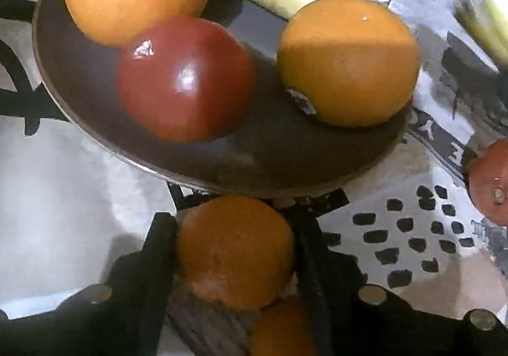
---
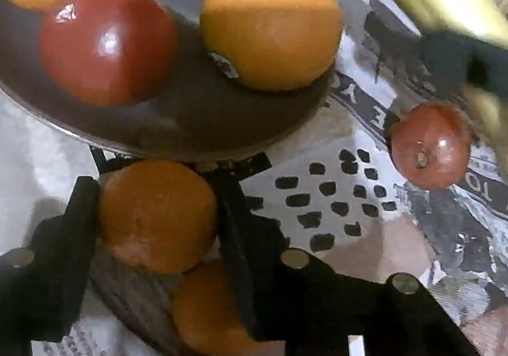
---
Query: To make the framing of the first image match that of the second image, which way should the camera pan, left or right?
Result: right
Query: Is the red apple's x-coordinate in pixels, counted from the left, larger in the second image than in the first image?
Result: no
